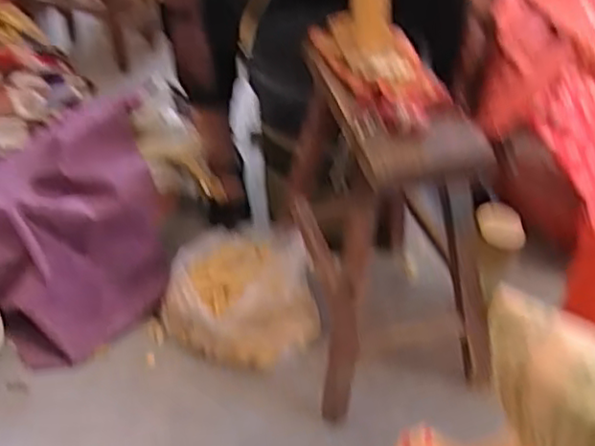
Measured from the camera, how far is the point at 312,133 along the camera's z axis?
106.2 centimetres

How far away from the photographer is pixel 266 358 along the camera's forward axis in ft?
3.456

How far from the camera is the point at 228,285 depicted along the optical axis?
108.9cm

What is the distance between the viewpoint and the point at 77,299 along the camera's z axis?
111.3cm

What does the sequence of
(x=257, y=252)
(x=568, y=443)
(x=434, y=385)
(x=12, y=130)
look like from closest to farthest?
(x=568, y=443) < (x=434, y=385) < (x=257, y=252) < (x=12, y=130)

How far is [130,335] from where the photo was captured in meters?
1.116

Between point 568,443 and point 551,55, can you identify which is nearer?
point 568,443

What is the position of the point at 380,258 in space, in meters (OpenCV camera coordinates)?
(0.154, 0.066, 1.248)

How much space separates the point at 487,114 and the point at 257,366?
57.6cm

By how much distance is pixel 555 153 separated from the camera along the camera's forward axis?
3.733ft

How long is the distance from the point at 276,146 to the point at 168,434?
1.766 feet

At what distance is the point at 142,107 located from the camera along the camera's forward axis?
1.318 m

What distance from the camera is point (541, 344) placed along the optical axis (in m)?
0.589

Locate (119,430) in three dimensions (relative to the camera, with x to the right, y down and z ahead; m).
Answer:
(-0.269, 0.313, 1.027)

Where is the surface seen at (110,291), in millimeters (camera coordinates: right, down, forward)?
(-310, 114, 1129)

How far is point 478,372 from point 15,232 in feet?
2.528

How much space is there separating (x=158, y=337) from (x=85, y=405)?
0.152 m

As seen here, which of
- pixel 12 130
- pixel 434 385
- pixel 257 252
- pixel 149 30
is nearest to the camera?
pixel 434 385

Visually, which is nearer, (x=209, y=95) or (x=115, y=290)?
(x=115, y=290)

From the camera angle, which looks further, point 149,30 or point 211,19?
point 149,30

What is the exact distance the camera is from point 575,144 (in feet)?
3.739

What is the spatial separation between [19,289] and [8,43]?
3.120 feet

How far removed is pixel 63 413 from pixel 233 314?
0.971ft
